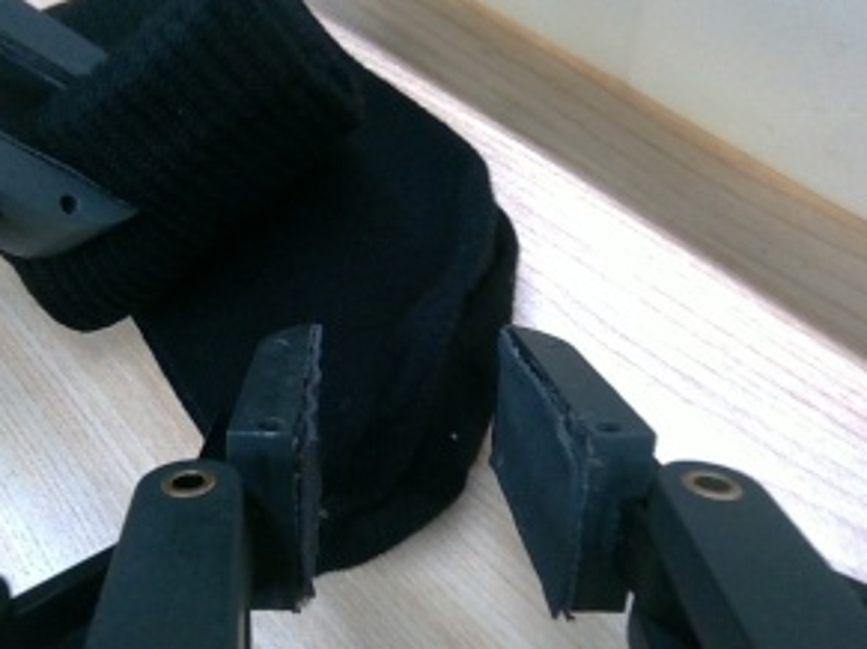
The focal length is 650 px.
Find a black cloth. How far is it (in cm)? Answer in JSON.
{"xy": [314, 224], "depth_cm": 14.7}
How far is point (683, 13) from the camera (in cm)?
11.4
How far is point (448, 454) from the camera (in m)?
0.114
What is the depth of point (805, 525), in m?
0.116
